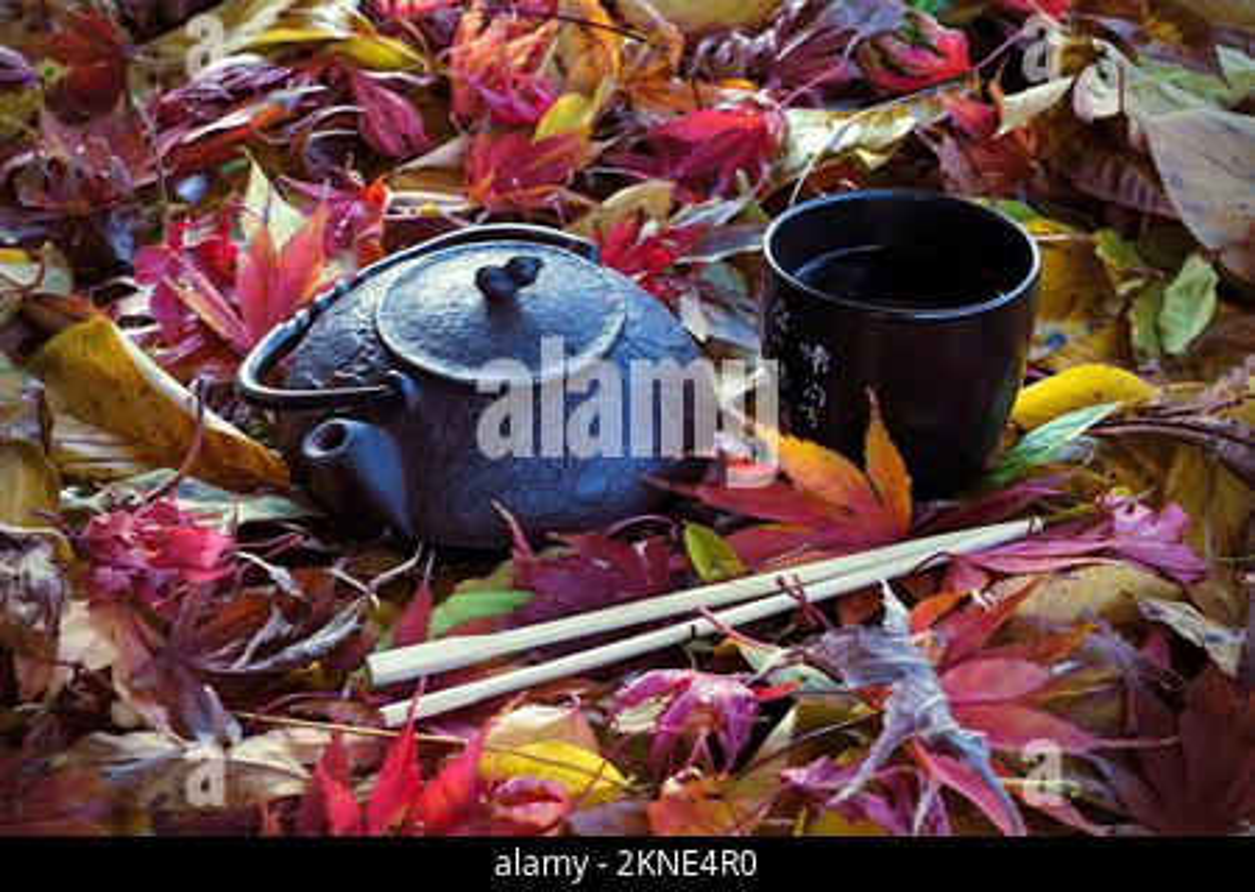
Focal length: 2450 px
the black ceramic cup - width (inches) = 3.5
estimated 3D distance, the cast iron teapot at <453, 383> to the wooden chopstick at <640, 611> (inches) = 3.5
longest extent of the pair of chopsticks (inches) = 8.0
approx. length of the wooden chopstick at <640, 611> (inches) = 7.6
